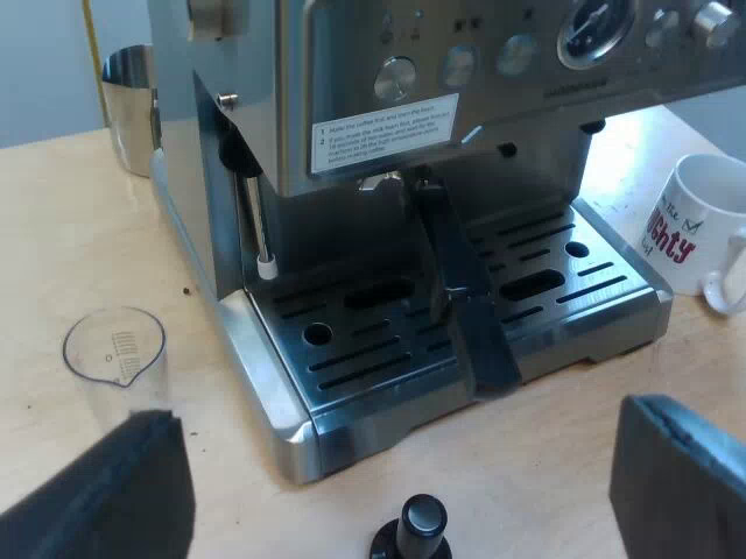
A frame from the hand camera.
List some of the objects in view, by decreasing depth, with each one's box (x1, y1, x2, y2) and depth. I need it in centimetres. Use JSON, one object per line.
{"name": "white mug", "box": [641, 154, 746, 314], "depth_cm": 56.4}
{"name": "silver espresso machine", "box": [149, 0, 746, 483], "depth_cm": 50.1}
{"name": "clear measuring cup", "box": [63, 307, 170, 432], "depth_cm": 40.7}
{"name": "black coffee tamper", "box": [370, 494, 452, 559], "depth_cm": 37.6}

